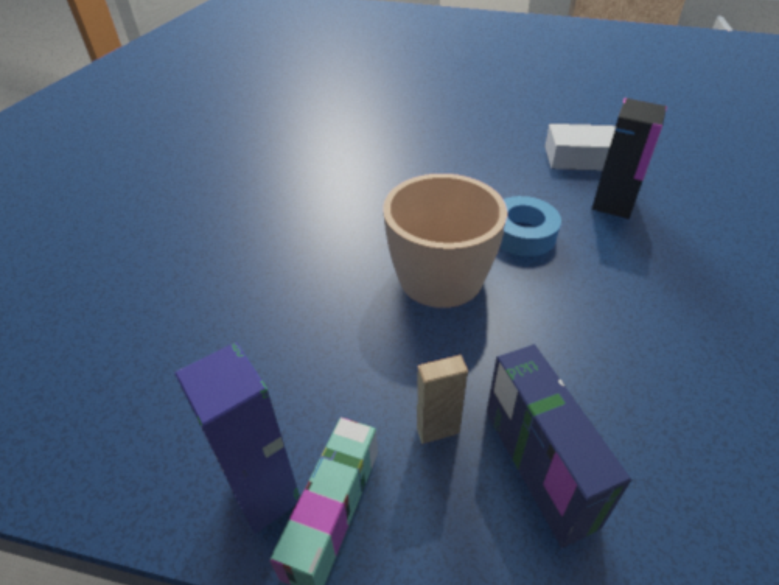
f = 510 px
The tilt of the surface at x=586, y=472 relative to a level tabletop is 0°.
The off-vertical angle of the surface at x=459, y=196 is 4°.
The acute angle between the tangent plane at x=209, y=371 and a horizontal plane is 0°.
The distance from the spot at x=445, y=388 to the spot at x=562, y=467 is 6.5 cm.
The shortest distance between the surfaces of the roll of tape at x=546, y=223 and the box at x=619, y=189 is 4.8 cm.
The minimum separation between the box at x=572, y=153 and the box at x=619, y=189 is 3.1 cm.
